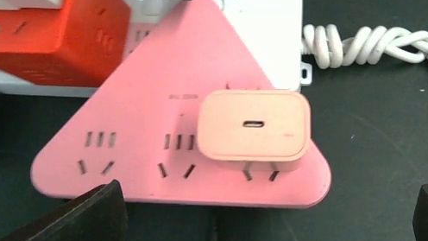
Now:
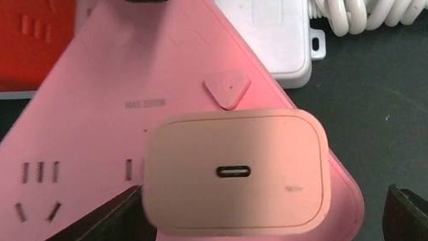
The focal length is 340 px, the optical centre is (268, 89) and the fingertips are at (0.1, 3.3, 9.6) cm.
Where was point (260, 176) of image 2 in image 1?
[269, 127]
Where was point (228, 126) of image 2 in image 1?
[252, 98]
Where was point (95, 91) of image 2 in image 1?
[147, 86]
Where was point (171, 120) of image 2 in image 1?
[216, 92]
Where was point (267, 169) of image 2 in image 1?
[273, 124]
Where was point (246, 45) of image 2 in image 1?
[259, 64]
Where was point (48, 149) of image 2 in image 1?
[108, 123]
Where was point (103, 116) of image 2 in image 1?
[151, 103]
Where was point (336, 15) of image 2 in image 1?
[321, 53]
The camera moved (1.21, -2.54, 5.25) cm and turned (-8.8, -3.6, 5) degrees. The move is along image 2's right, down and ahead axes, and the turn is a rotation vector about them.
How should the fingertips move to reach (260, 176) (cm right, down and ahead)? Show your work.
Same point in image 1: (269, 127)
Lens distortion: small
Corrected for the turn = (269, 127) rotated by (8.8, 3.6, -5) degrees = (291, 74)
Parallax in y = 74 - 176 = -102 px
Pixels from centre = 74 - 89 = -15 px
Depth = (focal length × move down - pixels from centre × move ahead) / parallax = (340 × (-2.54) - (-15) × 5.25) / (-102) = (-863.6 - (-78.75)) / (-102) = -784.85 / (-102) = 7.7 cm
Right of the camera = (x - centre x) × depth / focal length = (260 - 268) × 7.7 / 340 = -0.2 cm
Down from the camera = (y - centre y) × depth / focal length = (176 - 89) × 7.7 / 340 = 2.0 cm
From the fingertips = (right, down, depth) - fingertips = (-0.2, 2.0, 7.7) - (0.1, 3.3, 9.6) = (-0.3, -1.3, -1.9) cm
Is that point where the fingertips would close? no
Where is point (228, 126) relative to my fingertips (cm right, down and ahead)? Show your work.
Same point in image 1: (252, 98)
Lens distortion: small
Corrected for the turn = (252, 98) rotated by (8.8, 3.6, -5) degrees = (272, 46)
Parallax in y = 46 - 126 = -80 px
Pixels from centre = 46 - 89 = -43 px
Depth = (focal length × move down - pixels from centre × move ahead) / parallax = (340 × (-2.54) - (-43) × 5.25) / (-80) = (-863.6 - (-225.75)) / (-80) = -637.85 / (-80) = 8.0 cm
Right of the camera = (x - centre x) × depth / focal length = (228 - 268) × 8.0 / 340 = -0.9 cm
Down from the camera = (y - centre y) × depth / focal length = (126 - 89) × 8.0 / 340 = 0.9 cm
From the fingertips = (right, down, depth) - fingertips = (-0.9, 0.9, 8.0) - (0.1, 3.3, 9.6) = (-1.0, -2.4, -1.6) cm
Is that point where the fingertips would close? no
